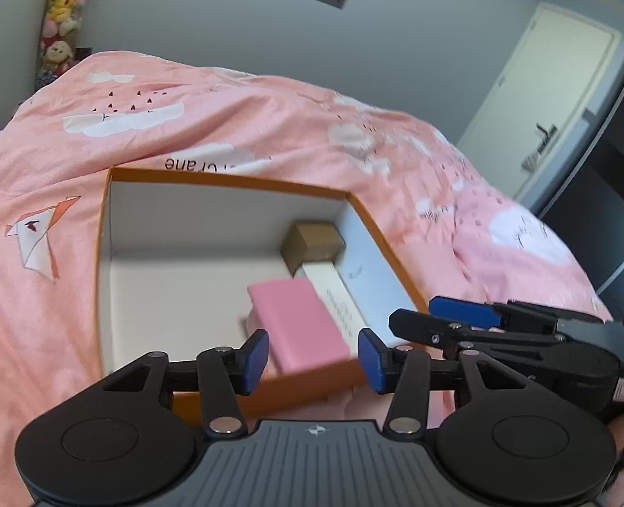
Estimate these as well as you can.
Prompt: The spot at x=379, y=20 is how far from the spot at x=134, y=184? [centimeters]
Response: Somewhere around 204.7 cm.

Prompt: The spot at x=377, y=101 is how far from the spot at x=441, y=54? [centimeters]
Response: Somewhere around 65.1 cm.

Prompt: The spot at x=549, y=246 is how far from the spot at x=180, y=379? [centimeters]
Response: Somewhere around 58.0 cm.

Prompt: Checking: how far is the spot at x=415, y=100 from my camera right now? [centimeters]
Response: Around 203.5 cm.

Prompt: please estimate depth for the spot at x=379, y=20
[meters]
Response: Roughly 1.543 m from the viewpoint.

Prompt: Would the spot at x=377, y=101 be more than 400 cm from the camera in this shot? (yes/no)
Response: No

